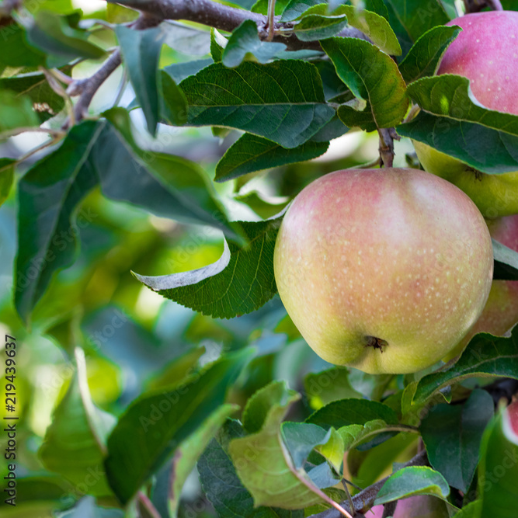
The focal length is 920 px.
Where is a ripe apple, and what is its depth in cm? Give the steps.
Pixel: (384, 268)
Edge pixels: (273, 257), (491, 279)
Size in the image = √((491 - 273)² + (279 - 257)²) = 219 px
Real size ≈ 8.1 cm
Distance = focal length × real size / size in the image = 920 × 8.1 / 219 = 34.0 cm
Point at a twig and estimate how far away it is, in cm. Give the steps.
Pixel: (102, 72)
Edge pixels: (74, 117), (186, 2)
Size in the image = √((186 - 74)² + (117 - 2)²) = 161 px
Real size ≈ 5.8 cm
Distance = focal length × real size / size in the image = 920 × 5.8 / 161 = 33.1 cm
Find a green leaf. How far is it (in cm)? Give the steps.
Pixel: (53, 213)
Edge pixels: (20, 315), (82, 123)
Size in the image = √((82 - 20)² + (315 - 123)²) = 202 px
Real size ≈ 6.6 cm
Distance = focal length × real size / size in the image = 920 × 6.6 / 202 = 30.1 cm
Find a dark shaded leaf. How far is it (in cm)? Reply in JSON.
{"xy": [477, 130], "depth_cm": 34.1}
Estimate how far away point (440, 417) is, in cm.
40.9
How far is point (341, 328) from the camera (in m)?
0.347
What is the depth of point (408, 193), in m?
0.342
